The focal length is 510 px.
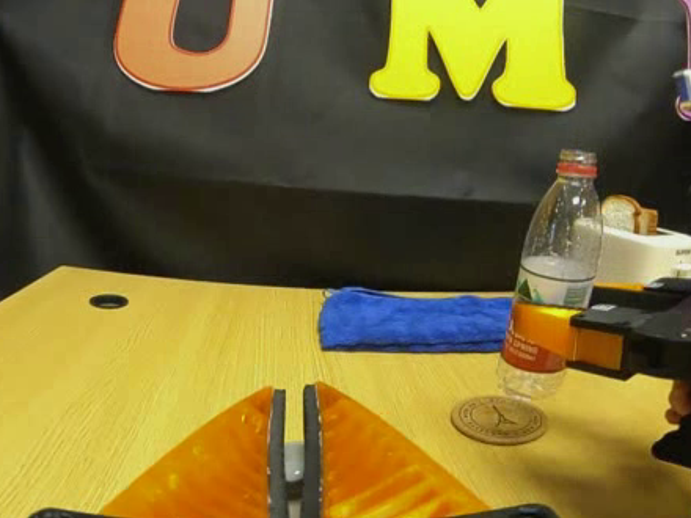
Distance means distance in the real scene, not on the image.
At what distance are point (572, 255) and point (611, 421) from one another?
0.779 ft

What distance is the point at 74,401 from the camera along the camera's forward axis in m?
0.384

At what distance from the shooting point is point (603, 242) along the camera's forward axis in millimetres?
654

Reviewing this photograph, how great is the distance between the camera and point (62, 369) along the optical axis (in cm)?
43.3

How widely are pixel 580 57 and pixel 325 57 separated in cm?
42.5

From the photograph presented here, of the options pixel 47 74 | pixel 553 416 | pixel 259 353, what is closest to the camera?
pixel 553 416

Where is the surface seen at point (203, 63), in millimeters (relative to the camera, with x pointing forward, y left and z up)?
(720, 226, 352)

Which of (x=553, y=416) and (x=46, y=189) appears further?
(x=46, y=189)

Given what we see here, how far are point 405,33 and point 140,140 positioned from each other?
1.537 ft

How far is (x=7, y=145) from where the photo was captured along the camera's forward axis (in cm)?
73.7

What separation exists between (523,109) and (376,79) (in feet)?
0.795

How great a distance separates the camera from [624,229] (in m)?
0.653

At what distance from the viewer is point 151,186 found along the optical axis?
29.59 inches

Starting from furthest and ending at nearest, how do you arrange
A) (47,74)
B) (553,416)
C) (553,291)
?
(47,74) → (553,416) → (553,291)

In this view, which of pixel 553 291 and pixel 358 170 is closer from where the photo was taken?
pixel 553 291

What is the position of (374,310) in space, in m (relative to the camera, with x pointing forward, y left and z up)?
(0.653, -0.038, -0.076)

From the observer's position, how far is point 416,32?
70.4 cm

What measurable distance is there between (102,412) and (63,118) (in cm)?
60.6

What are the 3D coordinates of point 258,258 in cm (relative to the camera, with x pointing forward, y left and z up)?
(78.4, 13.7, 0.0)

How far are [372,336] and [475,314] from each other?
6.06 inches

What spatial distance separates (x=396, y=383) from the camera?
0.503m

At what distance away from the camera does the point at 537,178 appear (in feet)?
2.451
